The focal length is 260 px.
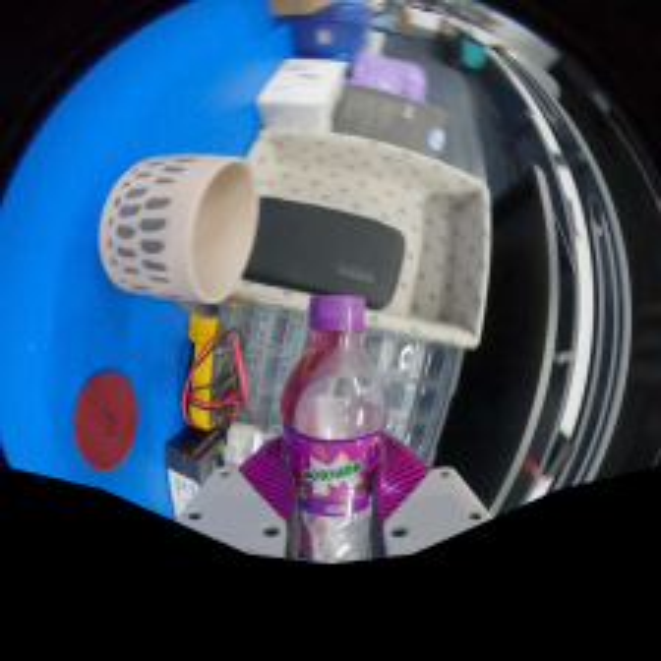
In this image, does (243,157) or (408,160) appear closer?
(243,157)

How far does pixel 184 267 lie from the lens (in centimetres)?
10.8

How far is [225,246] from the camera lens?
0.18 meters

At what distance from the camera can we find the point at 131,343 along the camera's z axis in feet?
0.56

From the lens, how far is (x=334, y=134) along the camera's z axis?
280 millimetres

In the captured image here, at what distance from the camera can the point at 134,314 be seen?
0.17 m

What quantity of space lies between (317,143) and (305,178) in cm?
6.9

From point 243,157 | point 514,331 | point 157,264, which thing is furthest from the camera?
point 514,331

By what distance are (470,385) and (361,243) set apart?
340mm

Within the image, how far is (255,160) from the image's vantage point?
0.954 ft

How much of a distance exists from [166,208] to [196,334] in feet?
0.65

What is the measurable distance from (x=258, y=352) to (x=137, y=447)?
0.741 ft

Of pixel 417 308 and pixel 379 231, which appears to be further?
pixel 417 308

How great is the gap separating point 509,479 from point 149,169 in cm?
46.9

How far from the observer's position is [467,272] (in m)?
0.32

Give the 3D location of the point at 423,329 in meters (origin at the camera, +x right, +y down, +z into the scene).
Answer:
(0.104, -0.001, 0.279)

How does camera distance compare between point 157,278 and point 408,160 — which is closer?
point 157,278

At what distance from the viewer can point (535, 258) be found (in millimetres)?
280

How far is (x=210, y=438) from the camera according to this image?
0.28 meters

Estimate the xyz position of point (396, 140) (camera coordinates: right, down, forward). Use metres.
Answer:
(0.109, -0.316, 0.333)

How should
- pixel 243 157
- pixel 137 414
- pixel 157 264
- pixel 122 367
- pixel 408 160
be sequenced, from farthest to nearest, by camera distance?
pixel 408 160 > pixel 243 157 > pixel 137 414 > pixel 122 367 > pixel 157 264

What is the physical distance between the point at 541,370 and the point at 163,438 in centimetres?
46.8

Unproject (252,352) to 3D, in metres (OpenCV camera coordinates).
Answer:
(-0.117, 0.034, 0.370)
